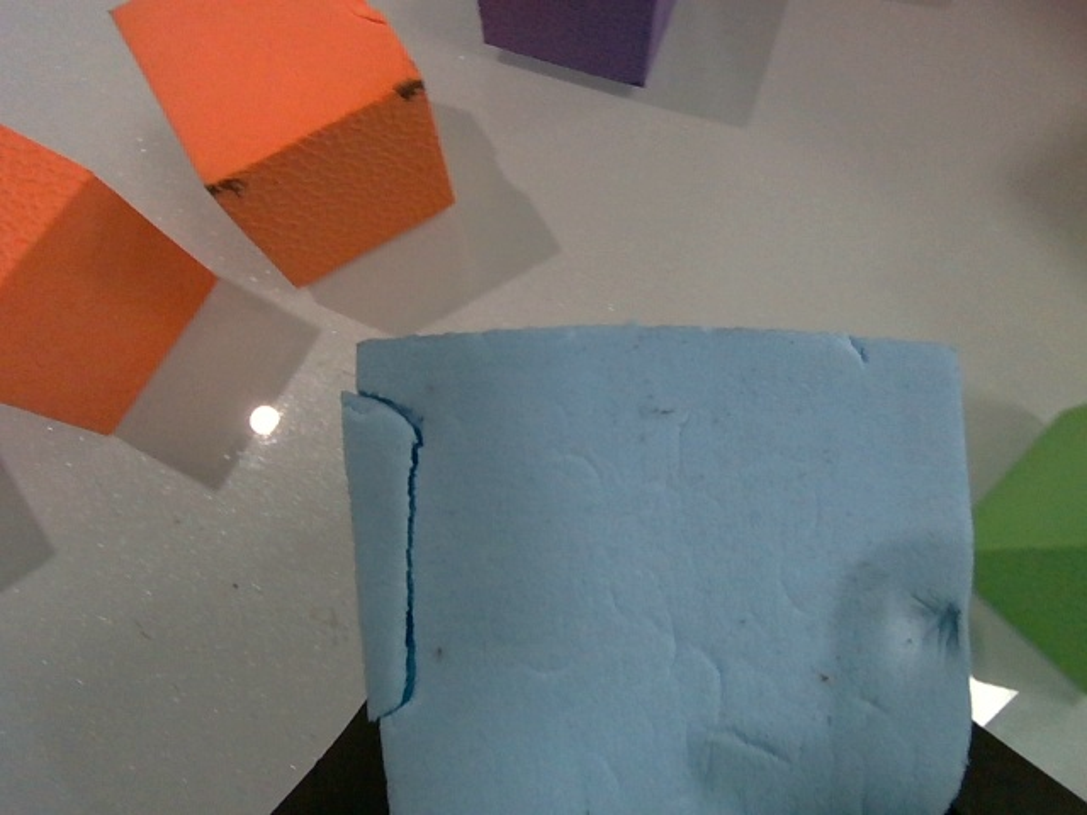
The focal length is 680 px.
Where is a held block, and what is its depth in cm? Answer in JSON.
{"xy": [680, 576], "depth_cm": 6.1}
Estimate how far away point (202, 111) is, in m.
0.163
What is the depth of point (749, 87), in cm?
23.7
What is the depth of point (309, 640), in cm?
19.7
